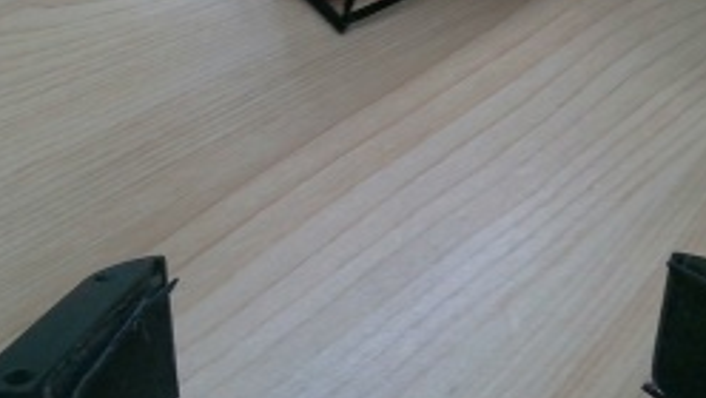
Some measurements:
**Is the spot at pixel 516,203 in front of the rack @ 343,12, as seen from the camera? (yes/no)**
yes

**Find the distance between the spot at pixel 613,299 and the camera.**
16.8 cm

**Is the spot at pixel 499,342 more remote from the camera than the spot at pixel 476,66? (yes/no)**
no

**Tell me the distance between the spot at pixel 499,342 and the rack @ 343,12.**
12.6 cm

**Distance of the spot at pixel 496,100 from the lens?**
20.4 cm

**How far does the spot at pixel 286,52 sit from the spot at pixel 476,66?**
6.4 cm

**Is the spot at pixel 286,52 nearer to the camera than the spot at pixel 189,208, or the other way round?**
the spot at pixel 189,208

